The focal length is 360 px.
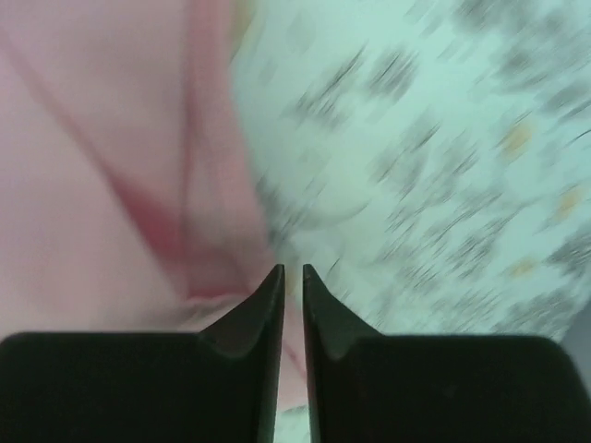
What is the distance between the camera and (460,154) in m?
0.163

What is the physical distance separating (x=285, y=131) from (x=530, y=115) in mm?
116

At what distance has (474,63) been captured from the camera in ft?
0.485

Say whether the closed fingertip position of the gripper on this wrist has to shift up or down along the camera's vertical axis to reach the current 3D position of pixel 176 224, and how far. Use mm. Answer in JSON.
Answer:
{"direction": "up", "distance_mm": 19}

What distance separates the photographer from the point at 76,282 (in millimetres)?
129

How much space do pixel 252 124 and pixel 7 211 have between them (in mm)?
85

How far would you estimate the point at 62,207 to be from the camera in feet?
0.390

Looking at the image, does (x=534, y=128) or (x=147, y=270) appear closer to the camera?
(x=147, y=270)

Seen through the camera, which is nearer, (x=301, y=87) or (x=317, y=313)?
(x=317, y=313)

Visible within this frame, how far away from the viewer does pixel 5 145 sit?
4.23 inches

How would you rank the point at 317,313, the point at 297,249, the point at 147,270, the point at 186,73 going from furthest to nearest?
the point at 297,249 > the point at 147,270 > the point at 186,73 > the point at 317,313

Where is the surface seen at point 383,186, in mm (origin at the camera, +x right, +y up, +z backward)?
(38, 17, -159)

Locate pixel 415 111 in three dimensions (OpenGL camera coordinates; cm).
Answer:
(4.9, 4.7, -14.9)

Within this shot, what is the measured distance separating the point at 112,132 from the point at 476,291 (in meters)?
0.192

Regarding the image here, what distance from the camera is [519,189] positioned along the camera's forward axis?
0.591 feet

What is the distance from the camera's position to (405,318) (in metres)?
0.194

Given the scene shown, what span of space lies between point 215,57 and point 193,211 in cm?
5.4

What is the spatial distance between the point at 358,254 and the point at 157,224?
89 mm

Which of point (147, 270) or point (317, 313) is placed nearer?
point (317, 313)

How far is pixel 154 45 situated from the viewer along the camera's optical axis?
10.8cm

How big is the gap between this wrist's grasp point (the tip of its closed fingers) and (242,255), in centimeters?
2.2

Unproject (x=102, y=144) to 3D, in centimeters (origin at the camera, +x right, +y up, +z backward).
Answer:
(-6.2, 2.6, -11.5)

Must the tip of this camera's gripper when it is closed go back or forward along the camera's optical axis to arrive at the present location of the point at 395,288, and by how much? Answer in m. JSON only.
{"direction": "forward", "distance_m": 0.034}

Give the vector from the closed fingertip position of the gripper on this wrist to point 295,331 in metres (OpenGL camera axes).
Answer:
(0.001, -0.031, -0.021)

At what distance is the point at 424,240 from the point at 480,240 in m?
0.034

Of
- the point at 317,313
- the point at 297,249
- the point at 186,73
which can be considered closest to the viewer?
the point at 317,313

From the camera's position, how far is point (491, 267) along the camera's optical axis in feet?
0.642
